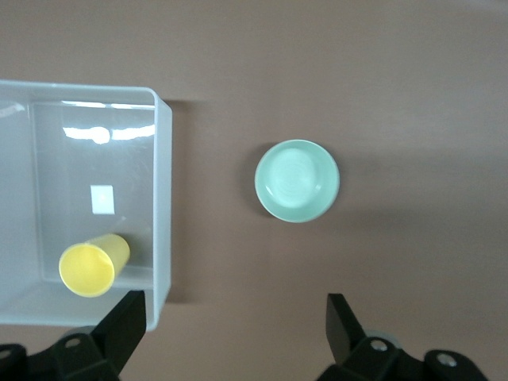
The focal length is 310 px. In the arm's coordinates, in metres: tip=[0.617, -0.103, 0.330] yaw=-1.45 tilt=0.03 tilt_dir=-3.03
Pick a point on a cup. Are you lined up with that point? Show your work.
Cup: pixel (92, 263)
Going straight down, the gripper lands at: (250, 208)
Offset right in the picture ≈ -0.241 m
Offset up in the picture ≈ -0.077 m
Picture right, in the arm's axes = (cos(yaw), sin(yaw)) = (cos(-1.45), sin(-1.45)) = (0.121, -0.993)
Picture up, in the arm's axes = (-sin(yaw), cos(yaw)) = (0.993, 0.121)
Move = offset right × picture right + offset up × picture up = -0.241 × (0.121, -0.993) + (-0.077) × (0.993, 0.121) = (-0.106, 0.230) m
New position = tip + move = (0.617, -0.103) + (-0.106, 0.230) = (0.511, 0.127) m
Length of the move = √((-0.106)² + 0.230²) = 0.253 m
Lined up (within 0.02 m)? 0.253 ≥ 0.02, so no
